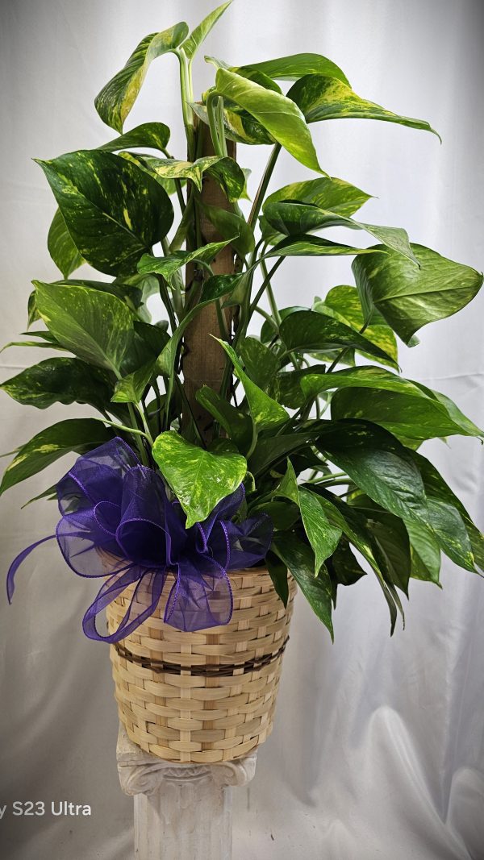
### How far are the woven basket at (203,675) and the green leaf at (327,218) from each other (cm)? No need to be exact. Format: JSON
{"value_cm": 48}

### Length of the straight line joining the purple ribbon at (149,543) and the wooden support pole at (206,321) (cm)? No need to be exact. Format: JSON
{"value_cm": 27}

### Estimate depth: the green leaf at (327,218). Report lengths in cm. No need to be exact. Format: JSON
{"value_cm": 104}

### If I'm looking through this camera, how far away is the purple ribbon at (149,543) (cm)? No need to be exact. Format: JSON
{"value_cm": 104}

### Is the woven basket at (203,675) more than 200 cm from where the picture was taken? Format: JSON
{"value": false}

### Compared with the spot at (93,21), is the spot at (135,222) closer to the camera? Format: JSON
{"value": true}

### What's the depth of the spot at (417,278) in this frame (cm)? No need to be exact. Format: JSON
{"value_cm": 110}

